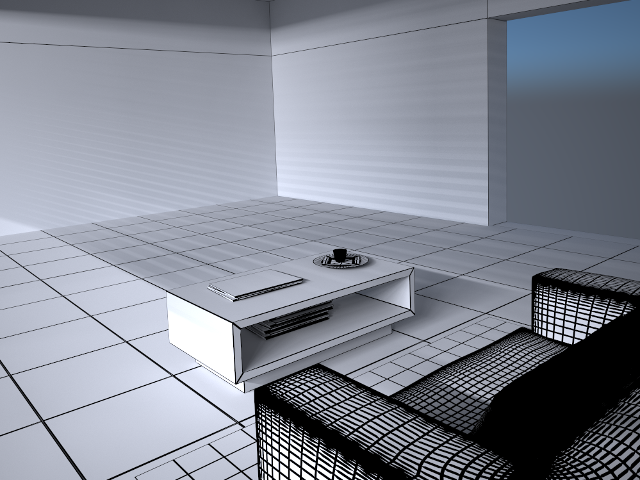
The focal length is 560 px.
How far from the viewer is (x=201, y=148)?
809 cm

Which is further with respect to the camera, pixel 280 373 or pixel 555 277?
pixel 280 373

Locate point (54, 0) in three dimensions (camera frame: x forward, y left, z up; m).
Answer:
(6.52, 3.19, 2.86)

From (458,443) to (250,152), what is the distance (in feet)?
25.3

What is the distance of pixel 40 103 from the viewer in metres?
6.63

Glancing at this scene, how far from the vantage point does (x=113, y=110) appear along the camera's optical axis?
7193mm

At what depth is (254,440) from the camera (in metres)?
2.32

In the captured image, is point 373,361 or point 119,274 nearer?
point 373,361

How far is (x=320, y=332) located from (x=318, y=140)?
5444 millimetres

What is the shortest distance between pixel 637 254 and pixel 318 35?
497cm

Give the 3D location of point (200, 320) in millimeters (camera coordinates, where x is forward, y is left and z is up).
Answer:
(2721, 560, -375)

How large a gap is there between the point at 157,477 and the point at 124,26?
645cm

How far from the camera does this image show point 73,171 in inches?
276

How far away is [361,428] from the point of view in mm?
1342

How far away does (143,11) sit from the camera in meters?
7.22

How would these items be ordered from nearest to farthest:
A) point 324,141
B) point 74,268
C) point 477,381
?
point 477,381
point 74,268
point 324,141

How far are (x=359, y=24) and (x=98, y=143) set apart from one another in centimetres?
369

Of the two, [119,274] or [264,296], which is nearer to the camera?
[264,296]

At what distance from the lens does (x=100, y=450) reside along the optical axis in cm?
231

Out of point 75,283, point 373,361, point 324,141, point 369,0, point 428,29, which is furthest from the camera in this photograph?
point 324,141

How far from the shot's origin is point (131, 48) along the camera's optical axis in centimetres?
720

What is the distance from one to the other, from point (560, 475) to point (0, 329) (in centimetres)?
349

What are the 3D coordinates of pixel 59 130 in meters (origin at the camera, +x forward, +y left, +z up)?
(6.82, 3.18, 1.34)
